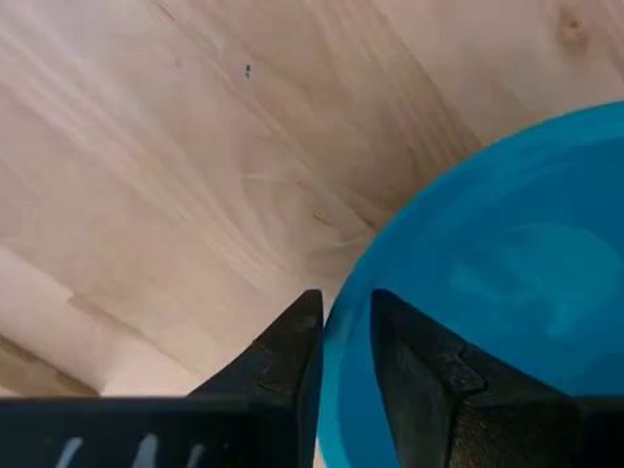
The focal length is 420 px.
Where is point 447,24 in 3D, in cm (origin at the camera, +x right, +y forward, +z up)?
(4.1, 12.7, 6.4)

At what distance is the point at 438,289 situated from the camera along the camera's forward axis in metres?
0.13

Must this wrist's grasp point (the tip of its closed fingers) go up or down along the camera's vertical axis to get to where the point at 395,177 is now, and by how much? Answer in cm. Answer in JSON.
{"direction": "up", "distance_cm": 3.9}

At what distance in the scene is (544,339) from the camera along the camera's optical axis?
143 millimetres

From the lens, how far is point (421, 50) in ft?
0.42

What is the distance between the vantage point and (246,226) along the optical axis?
5.77 inches

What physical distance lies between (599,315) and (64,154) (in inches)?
7.14

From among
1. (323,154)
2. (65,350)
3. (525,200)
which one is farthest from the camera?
(65,350)

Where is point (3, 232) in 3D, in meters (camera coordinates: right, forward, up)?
(-0.103, 0.140, 0.001)

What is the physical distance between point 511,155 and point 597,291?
75 millimetres

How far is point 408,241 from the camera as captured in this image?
10.1 centimetres

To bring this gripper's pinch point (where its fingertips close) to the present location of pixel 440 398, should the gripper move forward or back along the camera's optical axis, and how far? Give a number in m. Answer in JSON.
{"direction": "back", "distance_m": 0.045}

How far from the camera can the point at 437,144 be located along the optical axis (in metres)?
0.14

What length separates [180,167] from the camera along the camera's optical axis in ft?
0.45

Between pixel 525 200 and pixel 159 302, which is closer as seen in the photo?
pixel 525 200

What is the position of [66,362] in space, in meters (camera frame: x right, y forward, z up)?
(-0.095, 0.162, -0.049)

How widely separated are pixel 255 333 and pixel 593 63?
0.15 meters

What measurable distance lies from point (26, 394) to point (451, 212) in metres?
0.17

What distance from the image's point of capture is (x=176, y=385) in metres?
0.17

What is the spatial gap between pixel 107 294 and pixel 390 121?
11.6 centimetres

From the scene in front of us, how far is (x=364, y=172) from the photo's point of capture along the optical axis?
0.468 ft

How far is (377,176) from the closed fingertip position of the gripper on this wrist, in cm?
5.4

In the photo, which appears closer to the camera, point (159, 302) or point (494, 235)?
point (494, 235)

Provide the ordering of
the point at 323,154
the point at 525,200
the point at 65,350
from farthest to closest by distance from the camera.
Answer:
the point at 65,350, the point at 323,154, the point at 525,200

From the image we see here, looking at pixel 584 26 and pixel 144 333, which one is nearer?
pixel 584 26

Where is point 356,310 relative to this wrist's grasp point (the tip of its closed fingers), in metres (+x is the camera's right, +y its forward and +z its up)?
(0.000, -0.006, 0.001)

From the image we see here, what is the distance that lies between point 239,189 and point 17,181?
70mm
